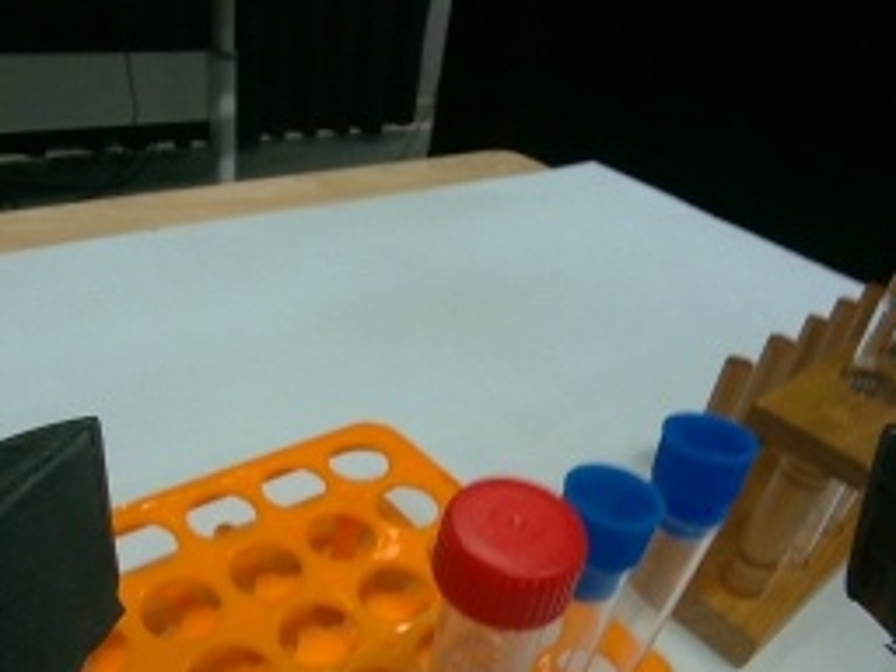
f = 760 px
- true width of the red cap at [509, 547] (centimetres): 1.9
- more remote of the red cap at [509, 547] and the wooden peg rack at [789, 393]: wooden peg rack
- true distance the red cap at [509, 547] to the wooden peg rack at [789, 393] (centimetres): 15.2
